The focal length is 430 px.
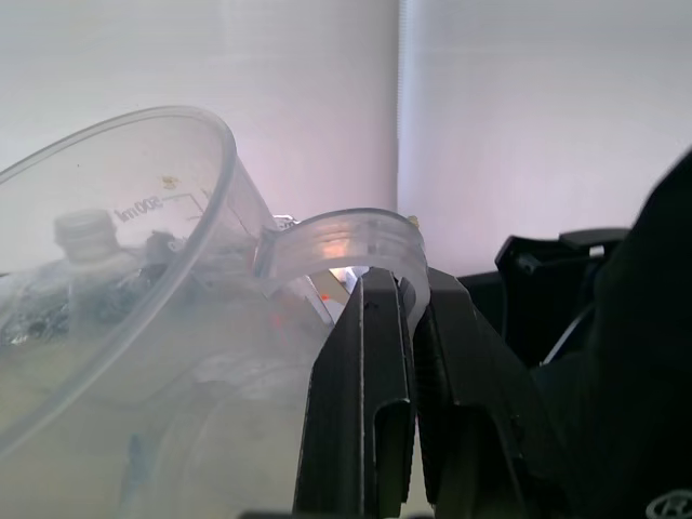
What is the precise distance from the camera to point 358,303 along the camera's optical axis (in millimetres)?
75

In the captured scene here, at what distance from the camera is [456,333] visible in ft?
0.23

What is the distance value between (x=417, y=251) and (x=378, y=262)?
1.1cm

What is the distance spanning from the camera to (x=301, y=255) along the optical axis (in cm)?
7.9

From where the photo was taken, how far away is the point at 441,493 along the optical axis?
0.213 ft

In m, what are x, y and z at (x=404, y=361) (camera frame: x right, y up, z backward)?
(0.009, -0.015, -0.064)

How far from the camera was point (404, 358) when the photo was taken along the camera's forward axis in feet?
0.21

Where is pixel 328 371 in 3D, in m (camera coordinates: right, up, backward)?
(-0.002, -0.017, -0.065)

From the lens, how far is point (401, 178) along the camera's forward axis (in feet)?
2.73

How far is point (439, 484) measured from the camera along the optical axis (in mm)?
65

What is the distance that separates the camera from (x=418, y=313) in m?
0.08

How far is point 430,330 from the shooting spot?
7.1 cm

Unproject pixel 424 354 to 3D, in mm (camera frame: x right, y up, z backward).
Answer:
(14, -16, -71)
